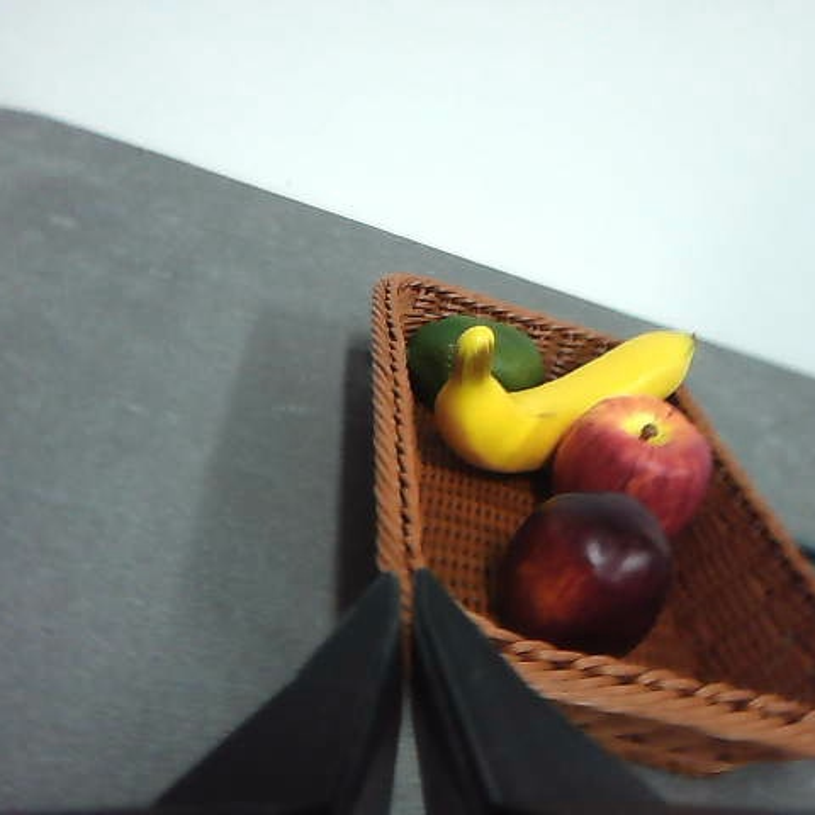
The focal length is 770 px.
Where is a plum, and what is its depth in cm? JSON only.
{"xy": [584, 573], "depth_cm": 27.8}
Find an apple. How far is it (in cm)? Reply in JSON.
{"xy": [635, 464], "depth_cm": 34.0}
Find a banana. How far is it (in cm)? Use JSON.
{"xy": [539, 410], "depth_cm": 38.6}
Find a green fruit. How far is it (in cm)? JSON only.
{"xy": [437, 355], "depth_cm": 41.2}
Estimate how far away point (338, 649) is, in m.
0.095
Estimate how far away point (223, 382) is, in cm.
40.5
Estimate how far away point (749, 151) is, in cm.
69.7
